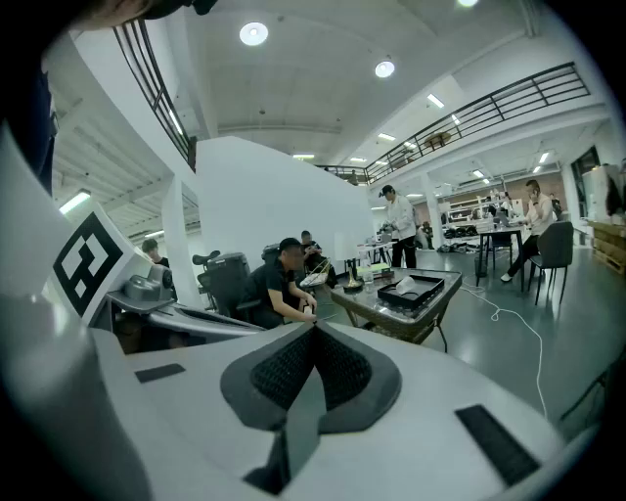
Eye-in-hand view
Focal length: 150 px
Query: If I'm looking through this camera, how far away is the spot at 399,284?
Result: The camera is 24.9 inches from the spot at 399,284.
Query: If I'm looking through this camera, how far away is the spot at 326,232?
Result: The camera is 126.6 inches from the spot at 326,232.
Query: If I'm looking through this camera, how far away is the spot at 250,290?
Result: The camera is 50.1 inches from the spot at 250,290.
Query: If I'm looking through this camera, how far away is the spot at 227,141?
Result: The camera is 96.2 inches from the spot at 227,141.
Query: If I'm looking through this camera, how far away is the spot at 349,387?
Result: The camera is 2.5 inches from the spot at 349,387.
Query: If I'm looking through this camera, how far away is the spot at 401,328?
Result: The camera is 18.4 inches from the spot at 401,328.
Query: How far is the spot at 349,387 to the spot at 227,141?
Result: About 151.0 inches apart.
